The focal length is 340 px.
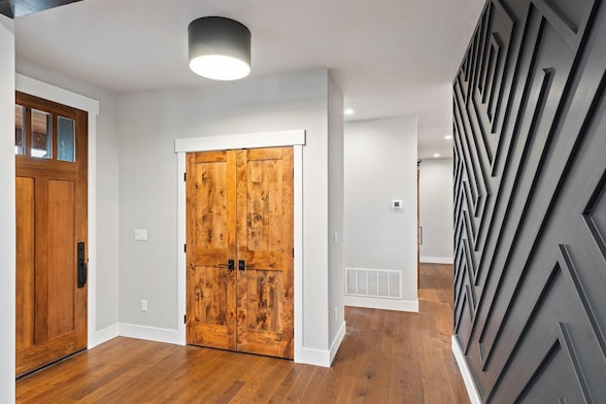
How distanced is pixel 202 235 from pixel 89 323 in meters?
1.49

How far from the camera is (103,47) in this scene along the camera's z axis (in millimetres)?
2774

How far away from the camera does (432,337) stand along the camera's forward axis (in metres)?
3.82

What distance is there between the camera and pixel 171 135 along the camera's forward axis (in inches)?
147

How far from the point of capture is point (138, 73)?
3296 mm

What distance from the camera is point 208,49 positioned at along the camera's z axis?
2.28 meters

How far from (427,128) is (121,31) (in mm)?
4600

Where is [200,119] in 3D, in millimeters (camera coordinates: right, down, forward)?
(-1079, -869, 3609)

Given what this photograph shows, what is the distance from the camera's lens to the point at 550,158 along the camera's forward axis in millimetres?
1262

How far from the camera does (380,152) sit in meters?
5.05

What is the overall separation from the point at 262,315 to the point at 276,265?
1.70 feet

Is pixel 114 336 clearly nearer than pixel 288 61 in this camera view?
No

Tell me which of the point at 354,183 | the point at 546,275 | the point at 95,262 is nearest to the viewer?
the point at 546,275

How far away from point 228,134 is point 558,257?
294 centimetres

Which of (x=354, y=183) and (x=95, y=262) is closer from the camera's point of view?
(x=95, y=262)

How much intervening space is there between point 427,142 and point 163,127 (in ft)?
16.7

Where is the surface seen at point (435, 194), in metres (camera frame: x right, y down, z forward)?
(3.42, -0.20, 8.99)

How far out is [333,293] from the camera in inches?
134

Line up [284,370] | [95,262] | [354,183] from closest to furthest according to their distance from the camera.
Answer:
[284,370]
[95,262]
[354,183]

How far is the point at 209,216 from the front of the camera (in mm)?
3528

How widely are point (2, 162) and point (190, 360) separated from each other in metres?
2.35

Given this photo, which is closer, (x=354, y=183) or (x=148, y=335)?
(x=148, y=335)

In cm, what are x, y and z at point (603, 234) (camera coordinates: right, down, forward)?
(81, 9, 94)
